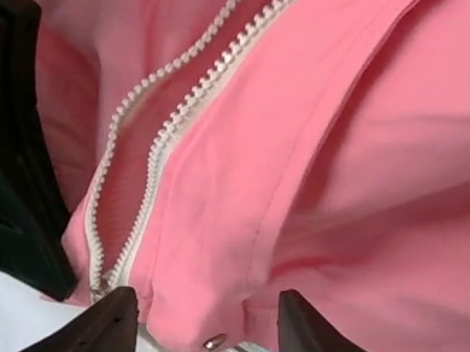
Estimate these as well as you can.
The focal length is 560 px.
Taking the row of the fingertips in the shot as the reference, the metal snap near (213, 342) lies below it.
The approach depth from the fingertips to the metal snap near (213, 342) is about 1.1 inches.
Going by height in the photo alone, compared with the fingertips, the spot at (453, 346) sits lower.
